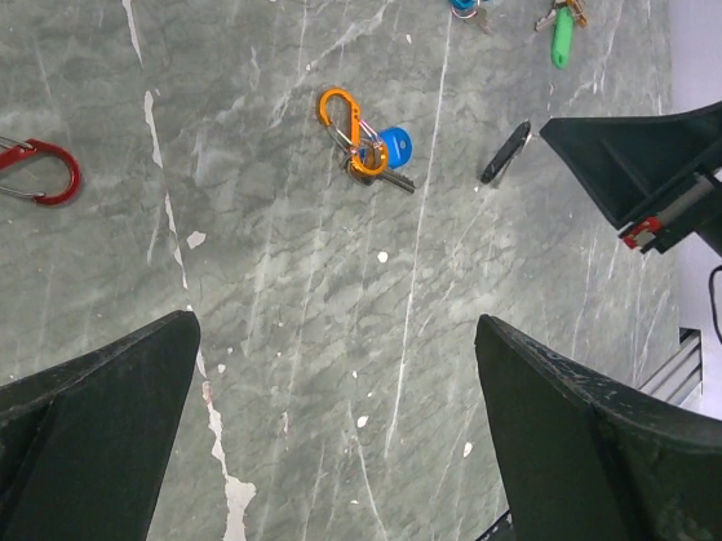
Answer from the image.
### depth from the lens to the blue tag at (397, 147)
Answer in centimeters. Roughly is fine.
29cm

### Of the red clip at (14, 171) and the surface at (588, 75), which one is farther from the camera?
the surface at (588, 75)

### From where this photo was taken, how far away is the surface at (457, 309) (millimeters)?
342mm

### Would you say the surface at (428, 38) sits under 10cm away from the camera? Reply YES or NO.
NO

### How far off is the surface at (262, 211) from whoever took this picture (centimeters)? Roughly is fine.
24cm

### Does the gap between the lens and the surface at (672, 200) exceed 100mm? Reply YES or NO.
YES

